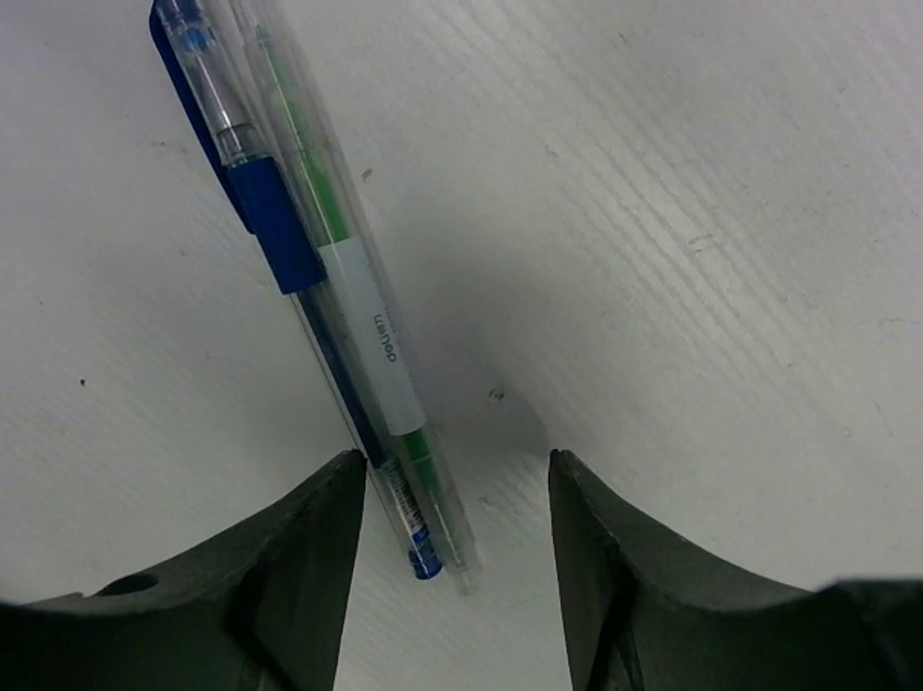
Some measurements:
Quick one: fingertip distance to the blue pen? No need to be exact. Around 11 cm, I'd say.
